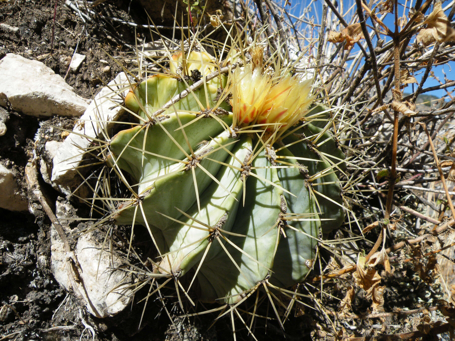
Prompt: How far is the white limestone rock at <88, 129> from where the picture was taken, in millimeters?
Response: 252 mm.

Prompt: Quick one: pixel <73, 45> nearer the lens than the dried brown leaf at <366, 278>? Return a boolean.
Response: False

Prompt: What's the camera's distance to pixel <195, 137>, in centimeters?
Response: 19.7 cm.

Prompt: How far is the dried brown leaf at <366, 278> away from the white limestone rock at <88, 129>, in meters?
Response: 0.216 m.

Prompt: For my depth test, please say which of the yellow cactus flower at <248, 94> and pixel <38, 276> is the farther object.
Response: Pixel <38, 276>.

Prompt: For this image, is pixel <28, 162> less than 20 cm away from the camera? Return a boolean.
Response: False

